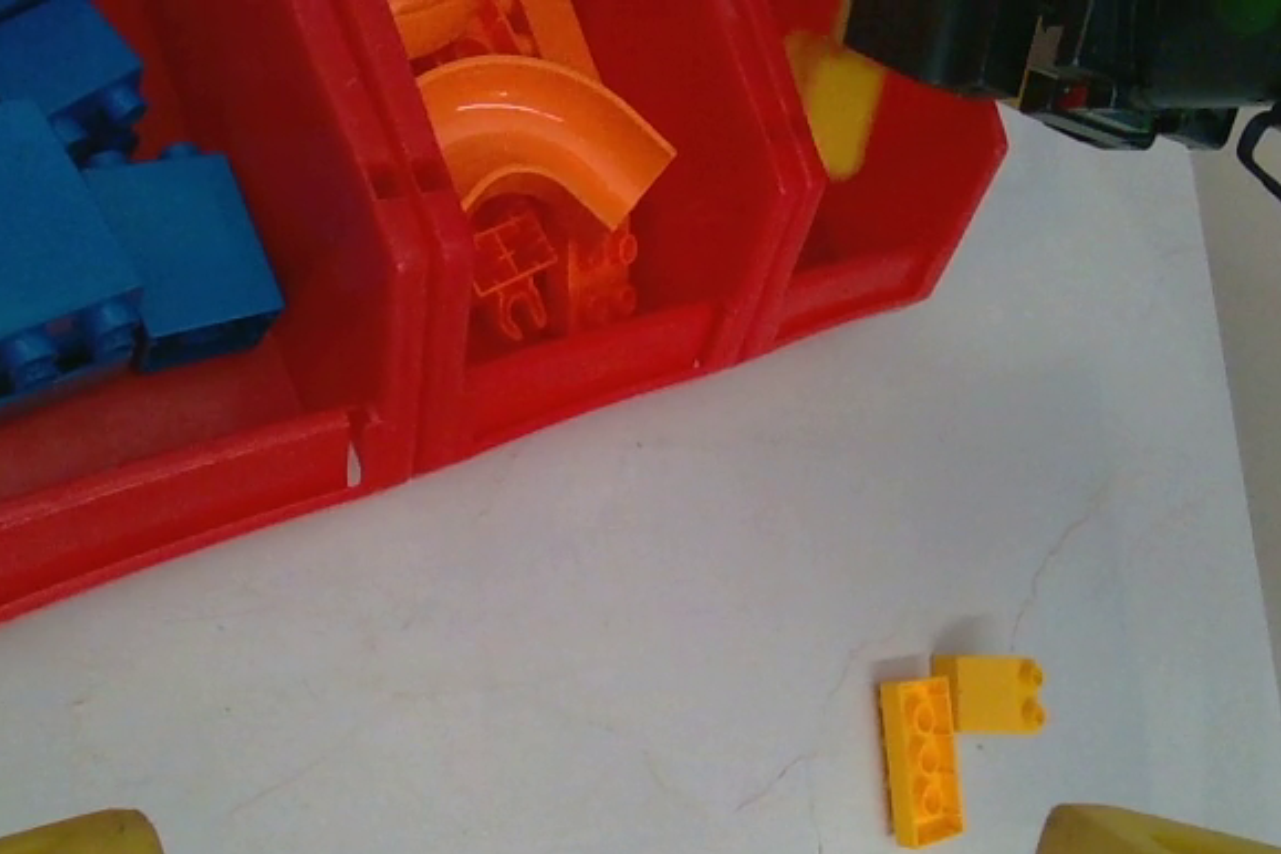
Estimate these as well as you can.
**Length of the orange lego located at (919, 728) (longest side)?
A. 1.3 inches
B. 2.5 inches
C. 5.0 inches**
B

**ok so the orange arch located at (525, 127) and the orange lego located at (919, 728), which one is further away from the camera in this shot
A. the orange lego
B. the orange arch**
A

